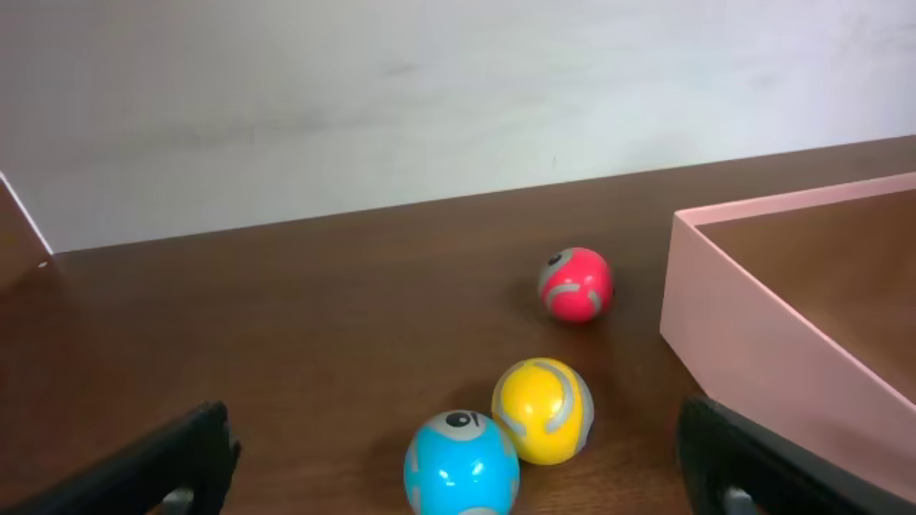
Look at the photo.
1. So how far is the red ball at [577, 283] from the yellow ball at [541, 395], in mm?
120
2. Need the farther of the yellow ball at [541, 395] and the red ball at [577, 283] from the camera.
red ball
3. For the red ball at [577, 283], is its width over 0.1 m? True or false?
false
